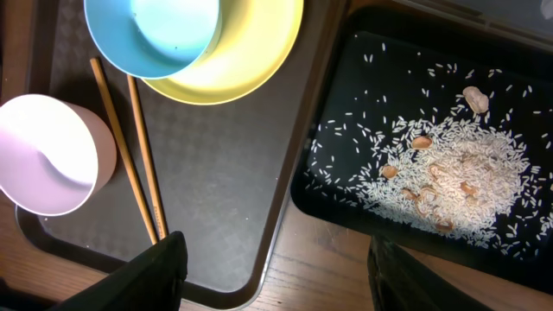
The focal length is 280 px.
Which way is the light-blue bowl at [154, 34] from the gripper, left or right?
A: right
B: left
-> B
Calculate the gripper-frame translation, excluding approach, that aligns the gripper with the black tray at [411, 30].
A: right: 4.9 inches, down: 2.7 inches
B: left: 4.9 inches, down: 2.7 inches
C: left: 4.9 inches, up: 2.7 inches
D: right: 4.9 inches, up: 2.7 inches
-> D
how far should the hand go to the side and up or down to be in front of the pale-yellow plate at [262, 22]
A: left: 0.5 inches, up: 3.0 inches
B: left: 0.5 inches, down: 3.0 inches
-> A
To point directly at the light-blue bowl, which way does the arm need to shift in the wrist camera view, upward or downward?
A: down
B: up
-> B
